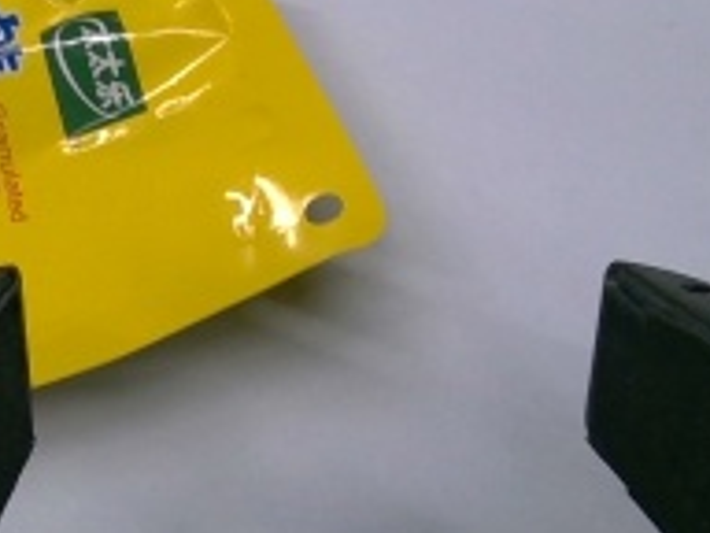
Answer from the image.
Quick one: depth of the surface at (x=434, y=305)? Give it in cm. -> ~16.2 cm
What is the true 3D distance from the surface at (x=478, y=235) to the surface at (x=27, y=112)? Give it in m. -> ~0.102 m
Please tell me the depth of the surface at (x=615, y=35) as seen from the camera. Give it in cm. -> ~20.4 cm
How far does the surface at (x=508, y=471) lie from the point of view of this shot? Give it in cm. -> ~14.2 cm
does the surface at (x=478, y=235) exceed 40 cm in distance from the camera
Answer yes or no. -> No
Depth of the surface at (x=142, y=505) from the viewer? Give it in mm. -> ~141 mm
